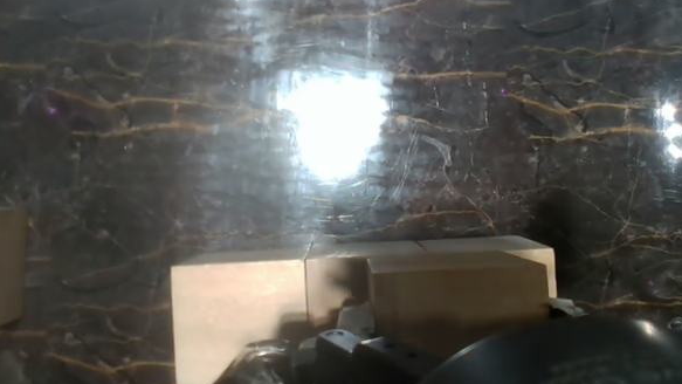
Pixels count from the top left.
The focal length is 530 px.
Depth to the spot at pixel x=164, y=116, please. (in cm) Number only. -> 30.1
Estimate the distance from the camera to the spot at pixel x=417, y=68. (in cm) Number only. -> 30.2
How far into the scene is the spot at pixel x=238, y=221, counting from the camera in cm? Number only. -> 30.2
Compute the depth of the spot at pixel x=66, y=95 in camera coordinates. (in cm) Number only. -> 30.0
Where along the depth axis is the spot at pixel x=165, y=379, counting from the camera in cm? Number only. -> 30.2
